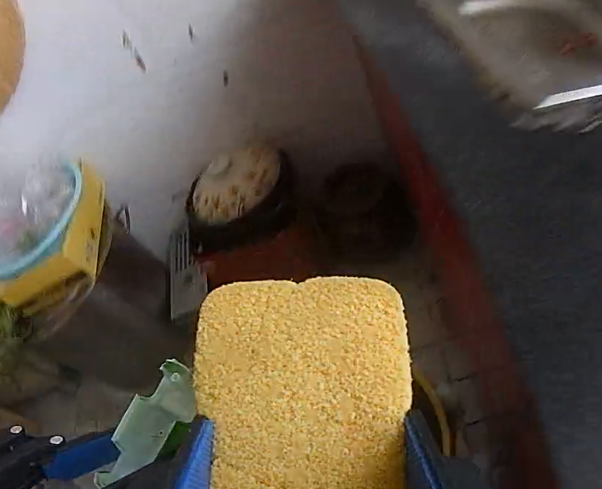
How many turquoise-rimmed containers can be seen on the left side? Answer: Just one.
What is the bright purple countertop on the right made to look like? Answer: It's dark grey, not bright purple.
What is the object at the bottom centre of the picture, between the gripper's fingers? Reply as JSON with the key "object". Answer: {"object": "sponge"}
Is the yellow sponge @ (301, 443) further away from the camera than the spot at pixel (201, 209)? Reply YES or NO. Answer: NO
Judge whether the steel sink @ (584, 5) lies more than 40 cm away from the camera. Reply YES or NO. Answer: YES
Calculate the distance from the spot at pixel (6, 31) to the spot at pixel (581, 221). I need it in centimetres. Round it. Answer: 91 cm
